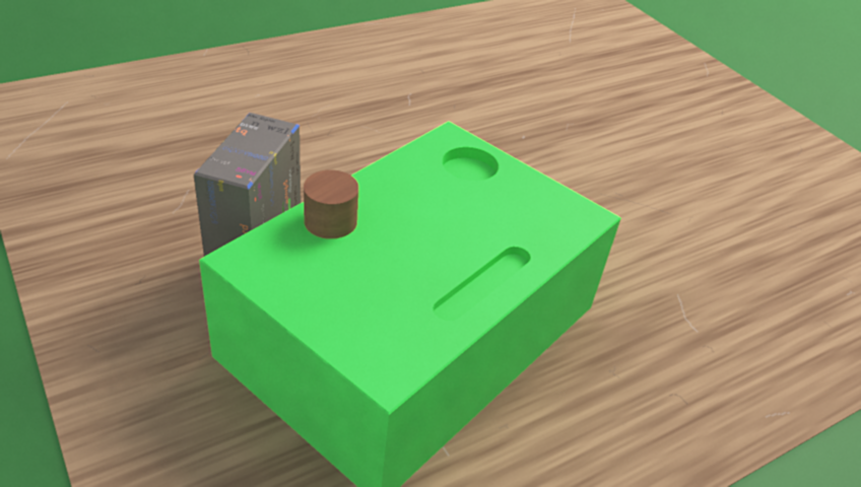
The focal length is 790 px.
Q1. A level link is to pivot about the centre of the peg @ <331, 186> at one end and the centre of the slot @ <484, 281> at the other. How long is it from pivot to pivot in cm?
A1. 6.1

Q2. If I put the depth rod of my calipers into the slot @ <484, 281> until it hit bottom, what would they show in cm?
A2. 0.4

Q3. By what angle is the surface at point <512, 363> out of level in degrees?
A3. 90

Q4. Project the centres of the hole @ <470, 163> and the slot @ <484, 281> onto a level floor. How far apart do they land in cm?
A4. 6.9

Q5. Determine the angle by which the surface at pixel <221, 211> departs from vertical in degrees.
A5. 0

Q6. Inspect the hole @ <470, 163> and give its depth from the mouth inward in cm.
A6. 0.6

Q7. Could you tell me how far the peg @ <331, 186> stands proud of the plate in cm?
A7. 1.6

